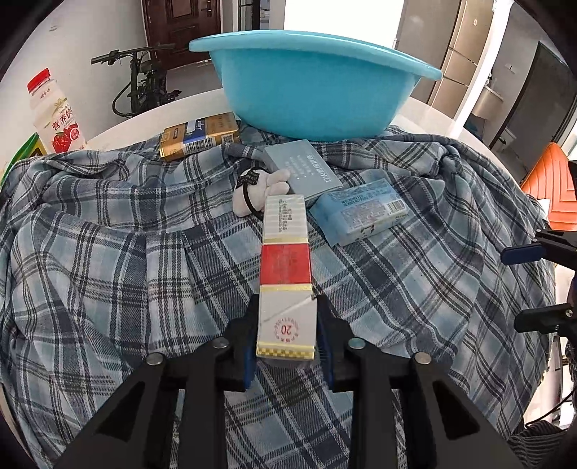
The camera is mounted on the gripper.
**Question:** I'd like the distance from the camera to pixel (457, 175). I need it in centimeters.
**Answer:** 19.5cm.

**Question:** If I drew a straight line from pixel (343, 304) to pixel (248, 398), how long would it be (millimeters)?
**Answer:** 93mm.

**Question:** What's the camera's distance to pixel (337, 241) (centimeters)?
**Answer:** 16.4cm.

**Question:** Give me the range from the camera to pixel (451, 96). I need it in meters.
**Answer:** 1.089m.

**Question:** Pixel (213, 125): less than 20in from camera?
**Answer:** Yes.

